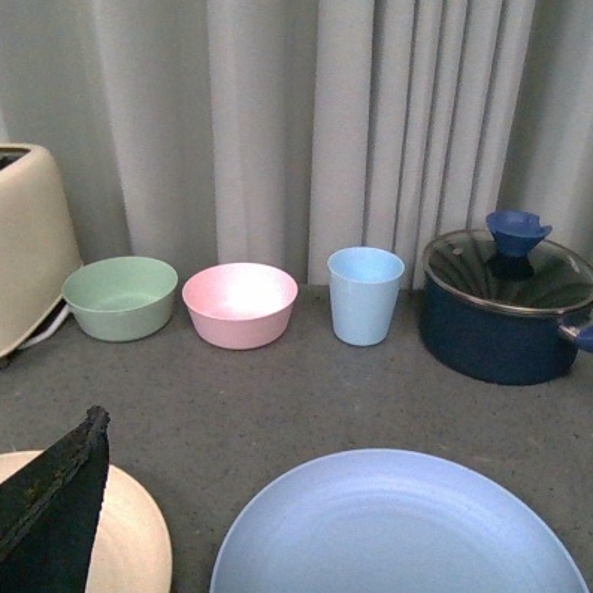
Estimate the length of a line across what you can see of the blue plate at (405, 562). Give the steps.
Physical span ≈ 21.6 cm
Opposite edges: (220, 551), (566, 551)
Apparent span = 566 - 220 = 346 px
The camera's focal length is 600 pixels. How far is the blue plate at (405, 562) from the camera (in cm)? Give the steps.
Depth = focal length * physical span / apparent span = 600 * 21.6 / 346 = 37.5 cm
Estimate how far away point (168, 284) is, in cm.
65.0
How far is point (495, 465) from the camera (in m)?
0.47
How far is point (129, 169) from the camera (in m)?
0.65
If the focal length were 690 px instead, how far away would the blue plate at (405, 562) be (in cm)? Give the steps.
Depth = focal length * physical span / apparent span = 690 * 21.6 / 346 = 43.1 cm
